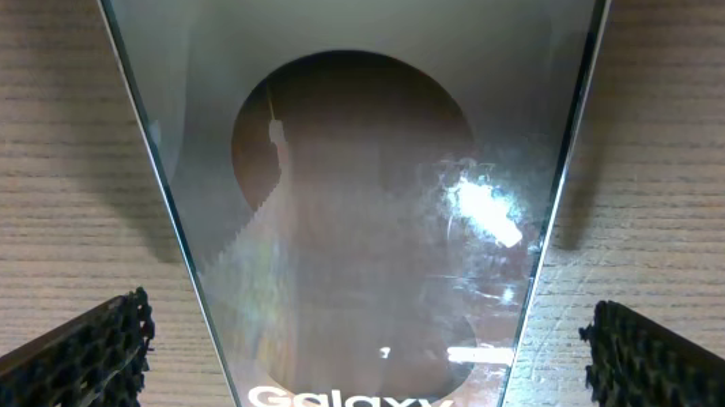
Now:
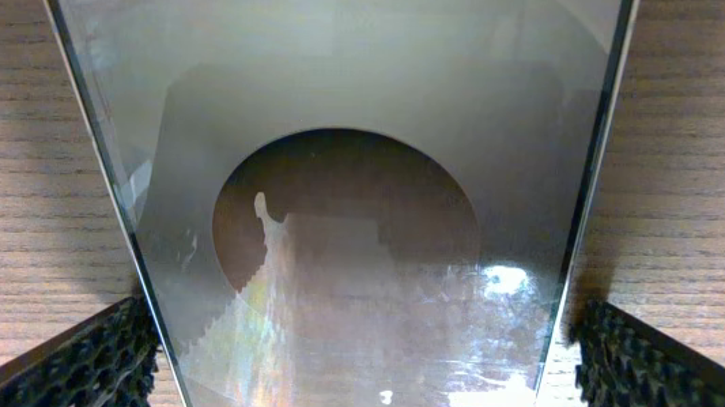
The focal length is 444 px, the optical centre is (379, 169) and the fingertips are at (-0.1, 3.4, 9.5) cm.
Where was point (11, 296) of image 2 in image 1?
[44, 219]
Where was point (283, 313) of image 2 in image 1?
[294, 232]
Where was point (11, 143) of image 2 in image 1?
[39, 72]
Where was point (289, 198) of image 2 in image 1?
[301, 120]
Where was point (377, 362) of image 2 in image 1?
[380, 277]
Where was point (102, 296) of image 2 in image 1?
[127, 219]
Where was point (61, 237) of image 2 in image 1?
[89, 164]
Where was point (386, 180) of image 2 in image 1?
[392, 103]
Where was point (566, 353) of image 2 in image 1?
[556, 273]
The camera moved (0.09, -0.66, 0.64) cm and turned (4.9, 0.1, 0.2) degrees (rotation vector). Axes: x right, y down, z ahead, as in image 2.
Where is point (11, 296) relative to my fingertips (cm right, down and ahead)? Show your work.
Match in image 1: (44, 219)
Lens distortion: small
Corrected for the turn = (44, 219) rotated by (-4.9, -0.1, -0.2) degrees = (38, 259)
Disparity in y = 259 - 296 = -37 px
Pixels from centre = 259 - 169 = 90 px
Depth = (focal length * move down - pixels from centre * move ahead) / disparity = (444 * (-0.66) - 90 * 0.64) / (-37) = (-293.04 - 57.6) / (-37) = -350.64 / (-37) = 9.5 cm
Right of the camera ~ -8.0 cm
Down from the camera ~ 2.8 cm
From the fingertips = (right, down, depth) - fingertips = (-8.0, 2.8, 9.5) - (-0.1, 3.4, 9.5) = (-7.9, -0.6, 0.0) cm
Would the fingertips close on that exact spot? no
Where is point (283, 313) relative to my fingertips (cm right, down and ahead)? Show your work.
Match in image 1: (294, 232)
Lens distortion: small
Corrected for the turn = (294, 232) rotated by (-4.9, -0.1, -0.2) degrees = (292, 272)
Disparity in y = 272 - 313 = -41 px
Pixels from centre = 272 - 169 = 103 px
Depth = (focal length * move down - pixels from centre * move ahead) / disparity = (444 * (-0.66) - 103 * 0.64) / (-41) = (-293.04 - 65.92) / (-41) = -358.96 / (-41) = 8.8 cm
Right of the camera = (x - centre x) * depth / focal length = (283 - 379) * 8.8 / 444 = -1.9 cm
Down from the camera = (y - centre y) * depth / focal length = (313 - 169) * 8.8 / 444 = 2.9 cm
From the fingertips = (right, down, depth) - fingertips = (-1.9, 2.9, 8.8) - (-0.1, 3.4, 9.5) = (-1.8, -0.5, -0.7) cm
Would the fingertips close on that exact spot? yes
